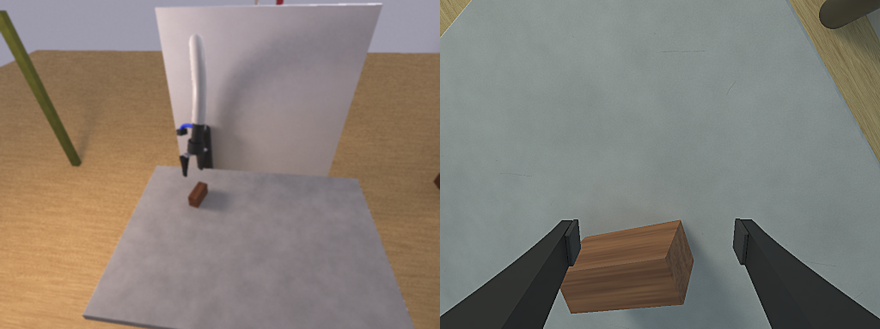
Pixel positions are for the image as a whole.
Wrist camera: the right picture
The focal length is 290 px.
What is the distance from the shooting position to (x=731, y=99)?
0.184m

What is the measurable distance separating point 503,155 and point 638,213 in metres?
0.125

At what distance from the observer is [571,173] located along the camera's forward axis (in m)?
0.230

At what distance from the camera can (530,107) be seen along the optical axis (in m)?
0.222

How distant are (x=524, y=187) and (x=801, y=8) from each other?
36.91 inches

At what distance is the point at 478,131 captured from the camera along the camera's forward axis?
0.792 feet

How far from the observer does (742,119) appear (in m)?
0.186

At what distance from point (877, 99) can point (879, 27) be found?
20.3 centimetres

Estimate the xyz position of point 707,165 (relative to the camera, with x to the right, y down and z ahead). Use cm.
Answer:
(3.3, 0.1, 20.0)

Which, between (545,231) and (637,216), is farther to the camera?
(545,231)

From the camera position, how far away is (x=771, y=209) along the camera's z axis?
0.648 feet

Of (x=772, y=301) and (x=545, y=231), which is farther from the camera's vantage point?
(x=545, y=231)

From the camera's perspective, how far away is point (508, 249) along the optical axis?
27.1 cm

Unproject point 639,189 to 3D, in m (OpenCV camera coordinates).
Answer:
(-0.016, 0.019, 0.219)

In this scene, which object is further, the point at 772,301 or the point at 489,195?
the point at 489,195

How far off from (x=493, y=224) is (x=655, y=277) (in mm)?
176

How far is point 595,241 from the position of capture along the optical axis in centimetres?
22.5
